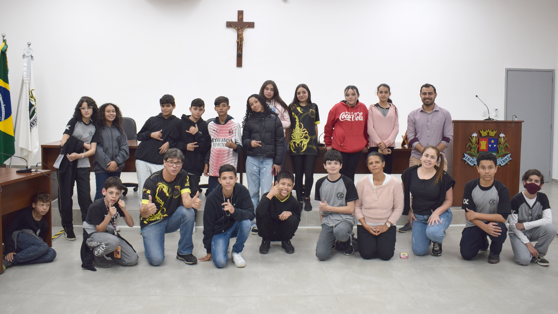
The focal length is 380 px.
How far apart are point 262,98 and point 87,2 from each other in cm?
456

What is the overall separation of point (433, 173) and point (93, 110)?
3030mm

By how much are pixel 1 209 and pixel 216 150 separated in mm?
1686

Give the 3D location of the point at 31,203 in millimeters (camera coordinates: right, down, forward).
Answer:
(-1917, 362, 2907)

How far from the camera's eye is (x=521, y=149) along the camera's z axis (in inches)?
261

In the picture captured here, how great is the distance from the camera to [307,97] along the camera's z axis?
374 cm

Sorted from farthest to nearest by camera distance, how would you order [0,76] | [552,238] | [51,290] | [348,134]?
[0,76]
[348,134]
[552,238]
[51,290]

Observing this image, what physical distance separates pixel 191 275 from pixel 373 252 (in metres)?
1.39

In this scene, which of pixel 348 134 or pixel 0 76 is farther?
pixel 0 76

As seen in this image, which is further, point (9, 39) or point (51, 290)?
point (9, 39)

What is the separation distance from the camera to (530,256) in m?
2.85

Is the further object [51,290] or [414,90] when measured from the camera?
[414,90]

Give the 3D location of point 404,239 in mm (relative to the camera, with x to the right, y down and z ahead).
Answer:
(1158, 762, 3469)

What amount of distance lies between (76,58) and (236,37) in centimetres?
270

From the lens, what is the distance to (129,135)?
201 inches

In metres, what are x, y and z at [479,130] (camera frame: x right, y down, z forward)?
(2.09, -0.27, 3.93)

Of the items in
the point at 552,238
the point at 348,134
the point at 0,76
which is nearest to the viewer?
the point at 552,238

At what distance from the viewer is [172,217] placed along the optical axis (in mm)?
2901

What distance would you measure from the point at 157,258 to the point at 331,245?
1.32 metres

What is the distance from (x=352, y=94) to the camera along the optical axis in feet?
11.9

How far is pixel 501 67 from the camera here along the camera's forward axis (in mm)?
6608

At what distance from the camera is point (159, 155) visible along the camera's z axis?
11.7 feet

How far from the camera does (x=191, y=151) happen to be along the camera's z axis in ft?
11.8
